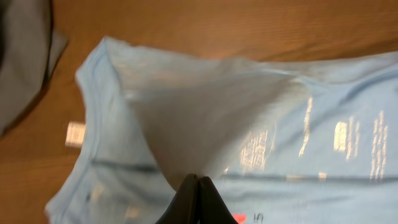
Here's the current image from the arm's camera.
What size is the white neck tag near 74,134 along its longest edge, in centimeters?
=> Approximately 3.5 centimeters.
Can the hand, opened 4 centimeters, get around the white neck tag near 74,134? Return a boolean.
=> True
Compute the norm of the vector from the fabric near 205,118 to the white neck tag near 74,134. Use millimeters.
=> Approximately 182 millimeters.
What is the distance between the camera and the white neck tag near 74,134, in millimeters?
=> Approximately 275 millimeters.
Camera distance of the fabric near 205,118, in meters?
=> Approximately 0.281 meters.
